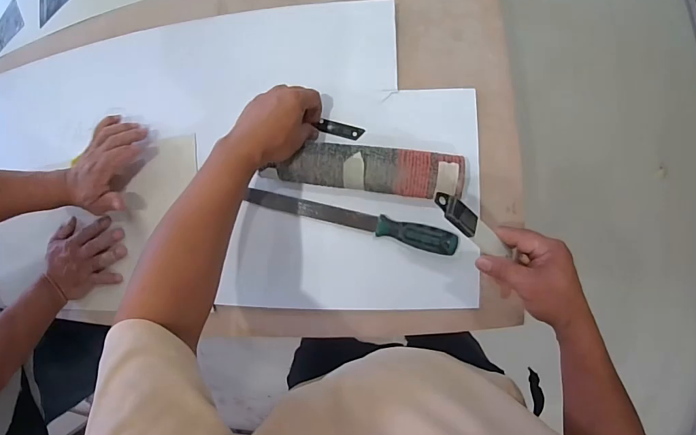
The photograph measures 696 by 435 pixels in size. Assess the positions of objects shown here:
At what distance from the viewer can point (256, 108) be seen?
17.88 inches

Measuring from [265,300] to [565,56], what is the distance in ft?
3.968

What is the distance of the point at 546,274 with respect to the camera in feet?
1.255

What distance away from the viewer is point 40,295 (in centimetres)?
53.1

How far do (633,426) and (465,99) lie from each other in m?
0.444

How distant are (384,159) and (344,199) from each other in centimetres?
8.2

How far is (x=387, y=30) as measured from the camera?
51.2cm

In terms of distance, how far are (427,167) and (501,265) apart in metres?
0.146

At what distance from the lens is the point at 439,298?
52.4 centimetres

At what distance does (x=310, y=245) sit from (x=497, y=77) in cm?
32.9

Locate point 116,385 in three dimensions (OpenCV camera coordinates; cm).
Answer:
(-16.7, 12.3, 25.2)

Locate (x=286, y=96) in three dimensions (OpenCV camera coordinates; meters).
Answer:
(-0.069, -0.135, 0.453)

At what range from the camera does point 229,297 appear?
568 mm

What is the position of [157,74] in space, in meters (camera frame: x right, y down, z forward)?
(-0.287, -0.210, 0.554)

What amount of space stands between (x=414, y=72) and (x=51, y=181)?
547 mm

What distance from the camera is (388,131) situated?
1.739 ft

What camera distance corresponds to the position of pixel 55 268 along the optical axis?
56.1cm

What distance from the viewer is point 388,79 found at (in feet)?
1.719
